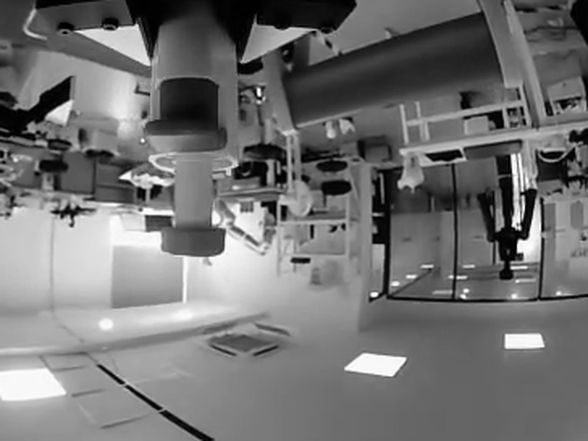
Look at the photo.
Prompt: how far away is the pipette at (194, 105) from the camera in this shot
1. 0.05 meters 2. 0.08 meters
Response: 2

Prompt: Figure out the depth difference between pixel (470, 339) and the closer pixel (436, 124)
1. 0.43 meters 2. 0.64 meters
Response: 2

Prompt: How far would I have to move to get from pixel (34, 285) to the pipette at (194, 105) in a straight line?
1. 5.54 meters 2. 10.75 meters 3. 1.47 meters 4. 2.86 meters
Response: 1

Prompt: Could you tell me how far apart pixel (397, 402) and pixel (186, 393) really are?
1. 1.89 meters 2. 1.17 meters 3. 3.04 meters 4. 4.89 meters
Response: 1

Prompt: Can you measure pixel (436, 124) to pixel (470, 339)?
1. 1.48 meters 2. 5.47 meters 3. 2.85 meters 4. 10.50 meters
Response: 3

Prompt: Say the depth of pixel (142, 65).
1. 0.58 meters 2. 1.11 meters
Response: 1

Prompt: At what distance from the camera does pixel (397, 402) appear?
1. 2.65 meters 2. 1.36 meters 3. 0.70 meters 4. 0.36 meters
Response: 1

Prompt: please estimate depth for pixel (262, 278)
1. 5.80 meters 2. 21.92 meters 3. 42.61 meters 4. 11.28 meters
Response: 1

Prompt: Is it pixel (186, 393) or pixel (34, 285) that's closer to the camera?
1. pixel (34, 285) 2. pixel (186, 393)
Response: 2

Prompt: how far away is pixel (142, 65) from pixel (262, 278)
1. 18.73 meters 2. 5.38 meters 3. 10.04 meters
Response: 2

